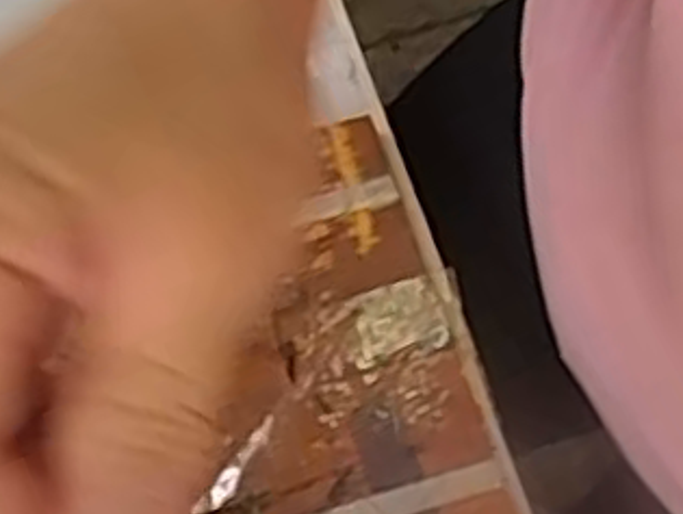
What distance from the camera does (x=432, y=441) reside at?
1.363 feet

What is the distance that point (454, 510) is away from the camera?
40.8 cm

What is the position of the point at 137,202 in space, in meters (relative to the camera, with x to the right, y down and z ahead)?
(-0.027, -0.007, 0.164)

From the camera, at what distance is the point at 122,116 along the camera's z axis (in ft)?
0.539

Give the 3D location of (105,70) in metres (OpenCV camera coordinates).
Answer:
(-0.033, -0.026, 0.169)

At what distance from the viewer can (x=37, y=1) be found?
0.475 metres

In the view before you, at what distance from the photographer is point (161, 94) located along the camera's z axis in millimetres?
169

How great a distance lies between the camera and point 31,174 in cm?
15.7

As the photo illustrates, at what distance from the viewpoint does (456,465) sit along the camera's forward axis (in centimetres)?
41.4

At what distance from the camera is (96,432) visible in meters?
0.164

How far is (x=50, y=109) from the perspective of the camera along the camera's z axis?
0.161 meters

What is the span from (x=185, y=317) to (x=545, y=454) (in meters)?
0.448

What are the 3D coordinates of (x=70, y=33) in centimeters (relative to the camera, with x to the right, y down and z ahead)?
(-3.9, -3.2, 17.3)
